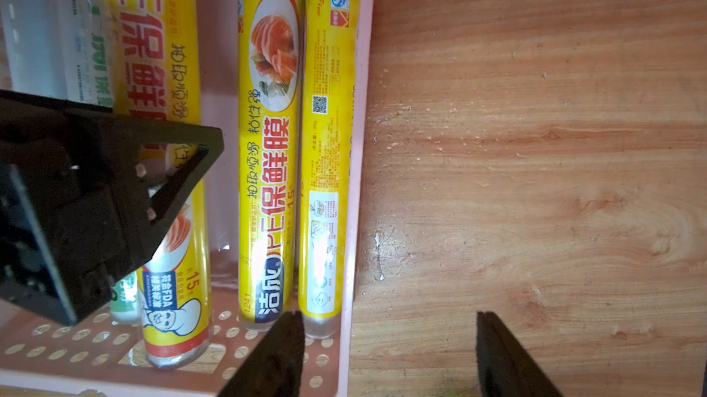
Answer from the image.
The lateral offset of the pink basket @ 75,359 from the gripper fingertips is 22.2 centimetres left.
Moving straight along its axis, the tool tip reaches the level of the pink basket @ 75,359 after 6.4 centimetres.
